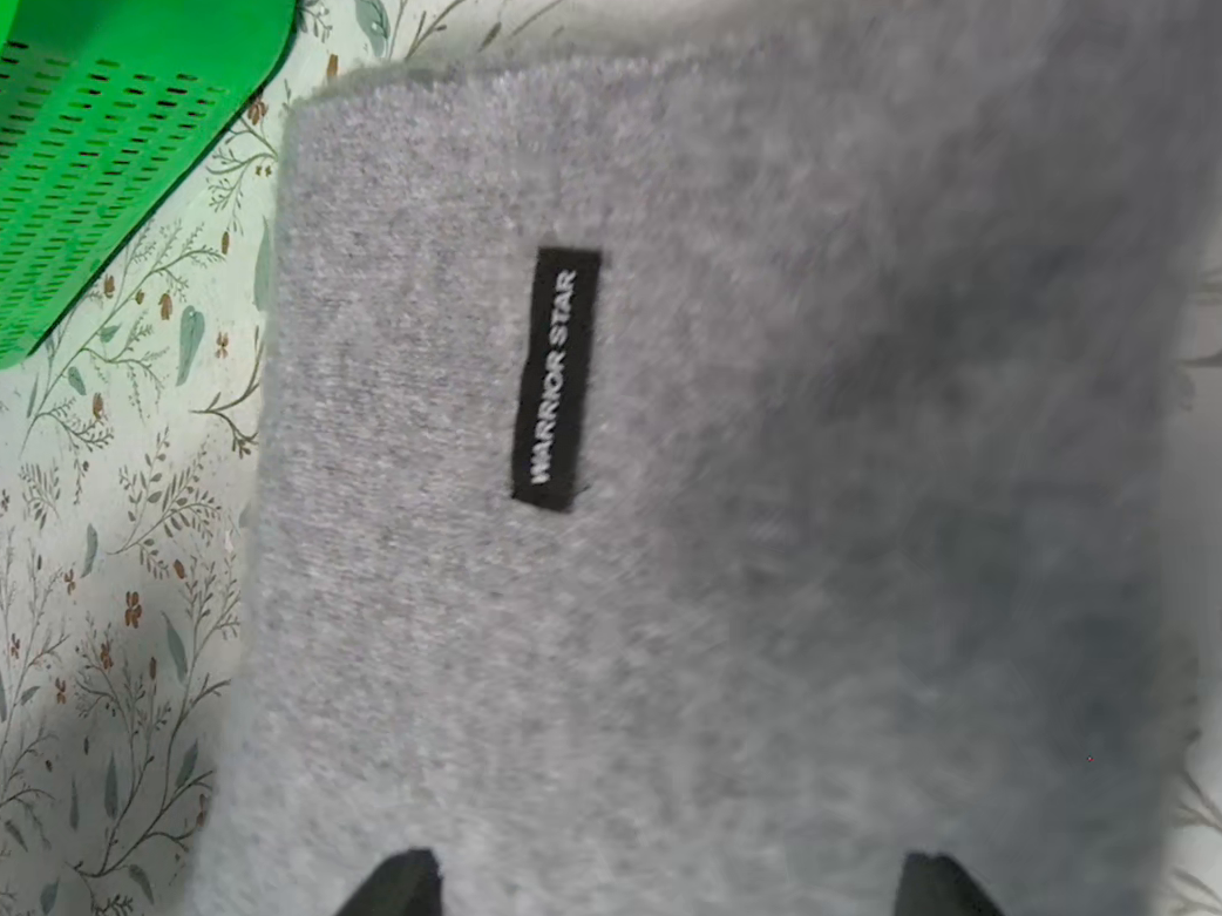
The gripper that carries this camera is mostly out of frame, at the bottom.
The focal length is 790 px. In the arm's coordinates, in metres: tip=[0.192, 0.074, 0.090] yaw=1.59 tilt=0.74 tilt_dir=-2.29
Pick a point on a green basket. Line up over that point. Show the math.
Green basket: at (111, 38)
Spot straight below the gripper: (910, 714)
Gap right in the image ≈ -0.221 m
Gap up in the image ≈ 0.165 m
Image right, in the arm's axes = (cos(yaw), sin(yaw)) = (cos(1.59), sin(1.59)) = (-0.019, 1.000)
Image up, in the arm's axes = (-sin(yaw), cos(yaw)) = (-1.000, -0.019)
Move = gap right × image right + gap up × image up = -0.221 × (-0.019, 1.000) + 0.165 × (-1.000, -0.019) = (-0.161, -0.224) m
Target = tip + move = (0.192, 0.074) + (-0.161, -0.224) = (0.031, -0.150) m
Distance to move = √((-0.161)² + (-0.224)²) = 0.276 m
Lined up already (within 0.02 m)? 0.276 ≥ 0.02, so no
